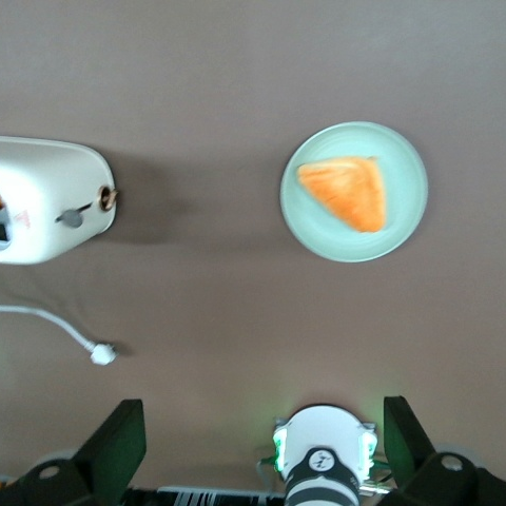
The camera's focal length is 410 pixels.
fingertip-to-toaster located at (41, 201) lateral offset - left by 11.3 inches
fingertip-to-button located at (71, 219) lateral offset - left by 10.3 inches
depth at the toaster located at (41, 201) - 18.6 inches
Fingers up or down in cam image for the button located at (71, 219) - up
